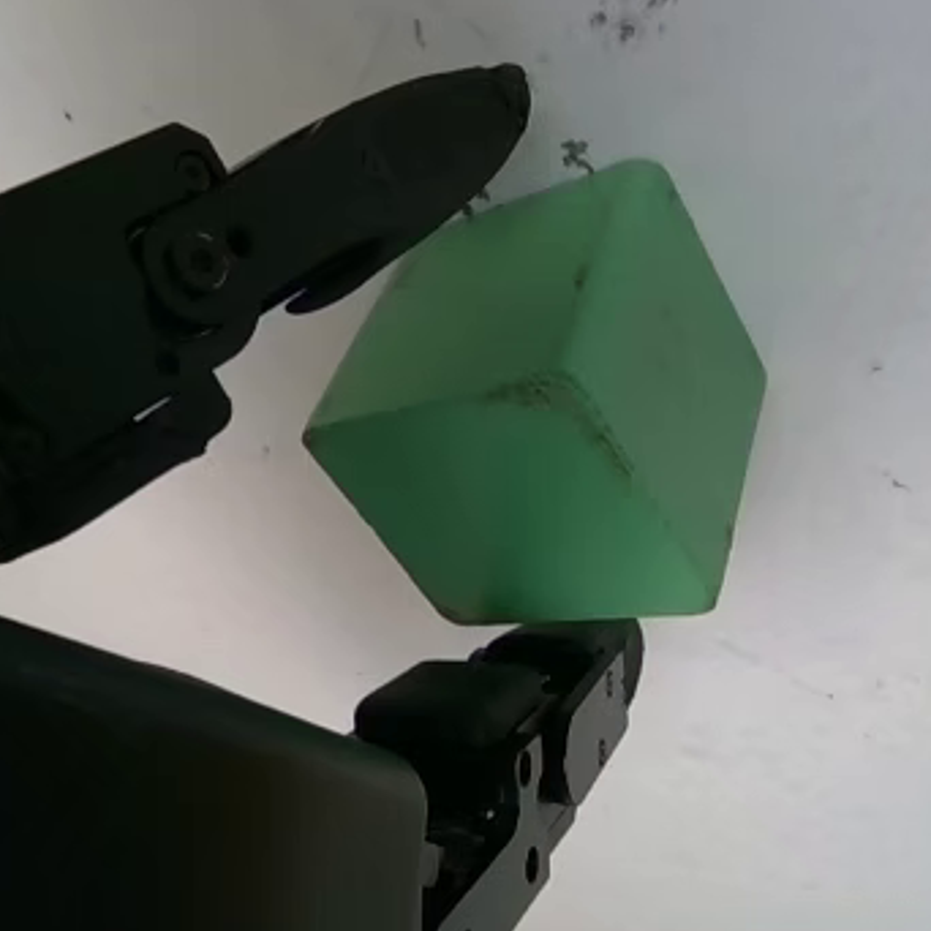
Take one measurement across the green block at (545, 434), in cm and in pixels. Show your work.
Physical size ≈ 6.8 cm
Edge pixels: (368, 523), (748, 333)
Size in pixels = √((748 − 368)² + (523 − 333)²) = 425 px
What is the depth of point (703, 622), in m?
0.235
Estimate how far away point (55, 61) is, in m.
0.190
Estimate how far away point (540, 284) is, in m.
0.149
